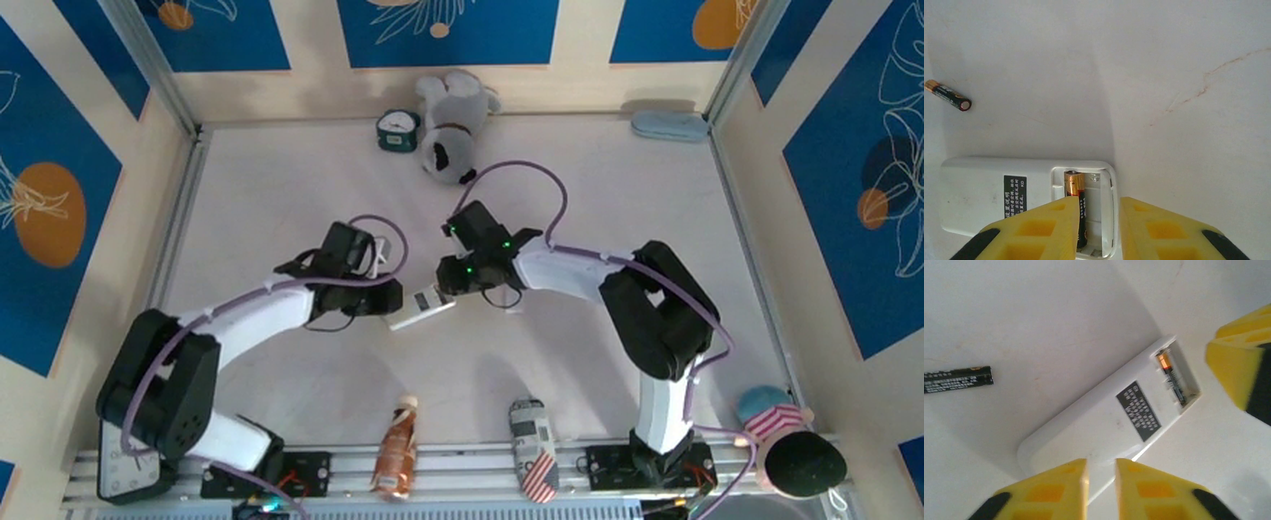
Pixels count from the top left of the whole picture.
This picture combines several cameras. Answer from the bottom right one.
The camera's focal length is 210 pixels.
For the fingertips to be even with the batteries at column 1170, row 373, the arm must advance 66mm.
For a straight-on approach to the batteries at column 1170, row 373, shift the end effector 47mm right and 19mm up.
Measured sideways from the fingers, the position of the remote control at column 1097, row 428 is 2mm left.
